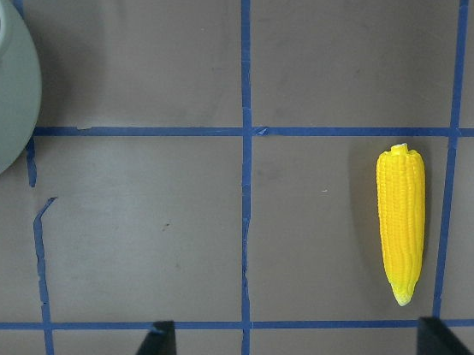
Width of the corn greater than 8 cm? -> No
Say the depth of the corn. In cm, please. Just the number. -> 41.4
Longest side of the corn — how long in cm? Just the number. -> 18.7
